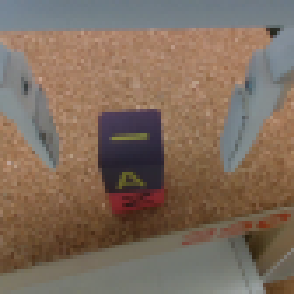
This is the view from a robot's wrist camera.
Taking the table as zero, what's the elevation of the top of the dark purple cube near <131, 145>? roughly 7.1 centimetres
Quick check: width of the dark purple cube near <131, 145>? roughly 3.4 centimetres
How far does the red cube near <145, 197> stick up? roughly 2.9 centimetres
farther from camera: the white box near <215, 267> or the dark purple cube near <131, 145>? the white box
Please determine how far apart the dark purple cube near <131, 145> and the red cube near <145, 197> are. roughly 5.3 centimetres
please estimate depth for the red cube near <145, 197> roughly 23.9 centimetres
